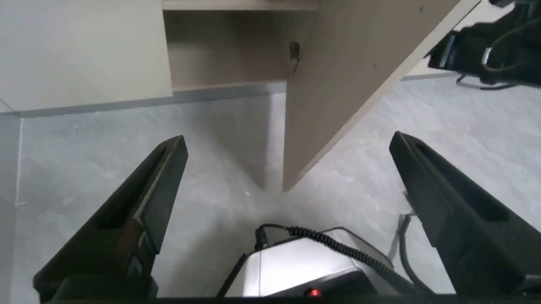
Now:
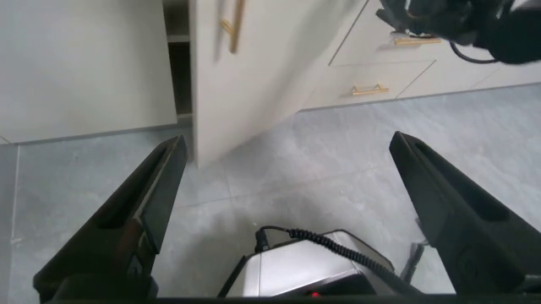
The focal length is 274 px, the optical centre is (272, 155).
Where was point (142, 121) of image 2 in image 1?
[139, 93]
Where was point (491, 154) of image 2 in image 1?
[478, 134]
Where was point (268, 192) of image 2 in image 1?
[261, 164]
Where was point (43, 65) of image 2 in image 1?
[46, 29]
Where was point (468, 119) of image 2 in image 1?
[457, 101]
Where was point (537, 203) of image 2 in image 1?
[522, 180]
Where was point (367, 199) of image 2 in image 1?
[356, 173]
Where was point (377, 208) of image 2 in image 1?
[366, 181]
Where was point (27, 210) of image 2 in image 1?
[30, 177]
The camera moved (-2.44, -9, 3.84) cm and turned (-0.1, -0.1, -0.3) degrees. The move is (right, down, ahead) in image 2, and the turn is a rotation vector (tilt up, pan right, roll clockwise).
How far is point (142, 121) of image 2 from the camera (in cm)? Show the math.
Same point in image 1: (139, 93)
Lens distortion: small
Without the rotation = (139, 93) rotated by (0.1, 0.1, 0.3) degrees = (140, 92)
Disparity in y = 92 − 121 = -29 px
Pixels from centre = 92 − 155 = -63 px
Depth = (focal length × move down − pixels from centre × move ahead) ÷ disparity = (274 × (-9) − (-63) × 3.84) ÷ (-29) = (-2466 − (-241.92)) ÷ (-29) = -2224.08 ÷ (-29) = 76.7 cm
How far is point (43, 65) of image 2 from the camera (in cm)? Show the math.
Same point in image 1: (46, 29)
Lens distortion: too large to triangulate
Estimated depth ≈ 50.3 cm
